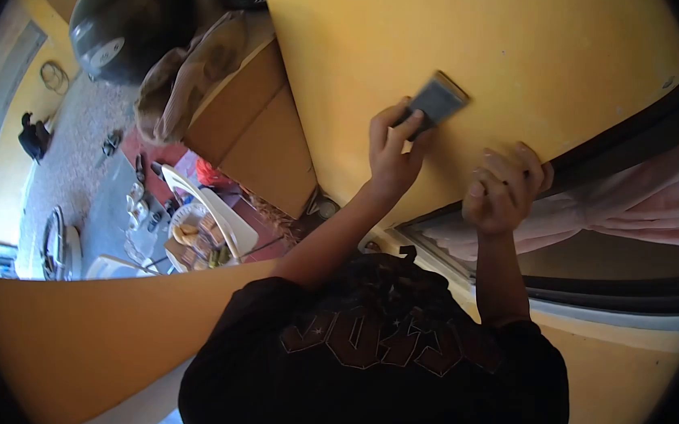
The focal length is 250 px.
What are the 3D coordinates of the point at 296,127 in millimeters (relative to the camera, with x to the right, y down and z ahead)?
(-111, -219, 613)

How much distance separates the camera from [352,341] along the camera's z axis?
22.3 cm

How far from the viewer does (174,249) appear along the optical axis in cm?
99.7

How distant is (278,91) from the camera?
0.443m

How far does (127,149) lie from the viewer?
1.731 m

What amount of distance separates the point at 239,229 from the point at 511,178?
1.016m

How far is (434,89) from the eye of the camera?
216 mm

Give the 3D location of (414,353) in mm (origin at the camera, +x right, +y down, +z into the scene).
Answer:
(75, 144, 213)

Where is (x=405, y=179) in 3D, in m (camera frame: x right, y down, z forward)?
(0.086, -0.042, 0.315)

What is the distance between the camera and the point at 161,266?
1.078 meters

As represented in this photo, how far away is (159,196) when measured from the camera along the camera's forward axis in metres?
1.810

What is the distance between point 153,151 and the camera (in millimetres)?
1705

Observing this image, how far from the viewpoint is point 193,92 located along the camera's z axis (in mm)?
257

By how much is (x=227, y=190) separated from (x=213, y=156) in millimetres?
1104
